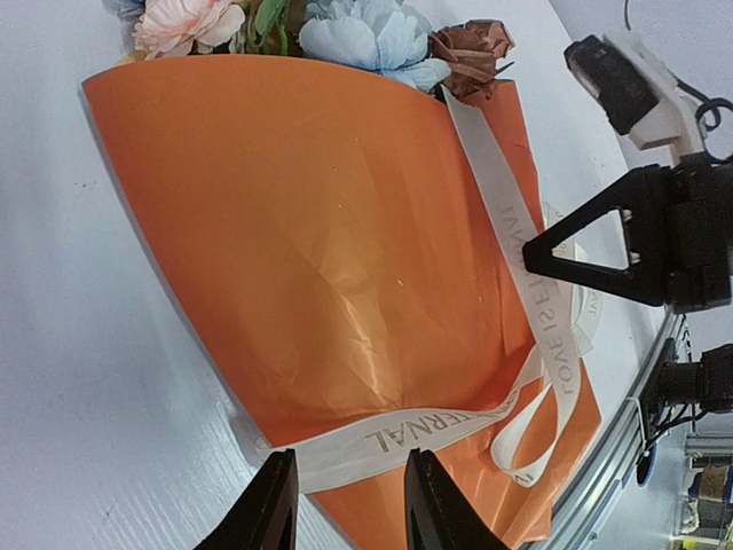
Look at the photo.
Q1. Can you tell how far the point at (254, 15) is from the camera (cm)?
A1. 15.2

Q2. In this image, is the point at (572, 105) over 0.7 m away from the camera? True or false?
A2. false

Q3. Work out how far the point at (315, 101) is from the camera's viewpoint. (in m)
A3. 0.146

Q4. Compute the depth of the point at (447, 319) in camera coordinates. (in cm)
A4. 18.1

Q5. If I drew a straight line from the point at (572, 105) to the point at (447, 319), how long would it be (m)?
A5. 0.434

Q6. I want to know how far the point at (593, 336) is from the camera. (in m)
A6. 0.360

